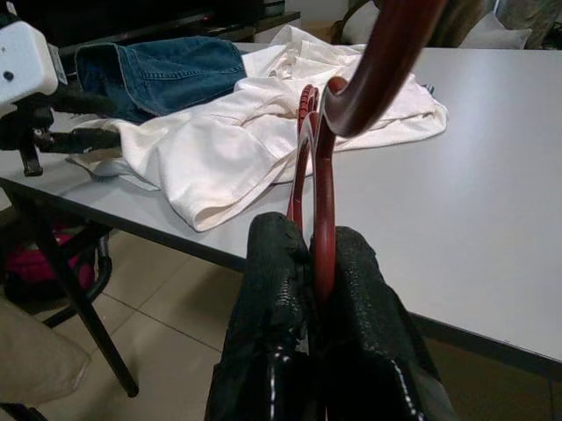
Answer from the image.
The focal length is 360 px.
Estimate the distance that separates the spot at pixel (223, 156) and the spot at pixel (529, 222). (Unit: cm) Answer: 24.3 cm.
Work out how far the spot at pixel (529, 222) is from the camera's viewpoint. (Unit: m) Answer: 0.260 m.
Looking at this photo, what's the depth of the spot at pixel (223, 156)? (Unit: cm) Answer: 30.5 cm.
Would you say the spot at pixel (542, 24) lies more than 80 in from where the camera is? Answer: No.
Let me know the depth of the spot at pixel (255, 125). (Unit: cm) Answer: 32.5 cm.
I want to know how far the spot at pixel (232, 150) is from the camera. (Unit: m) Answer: 0.309 m.
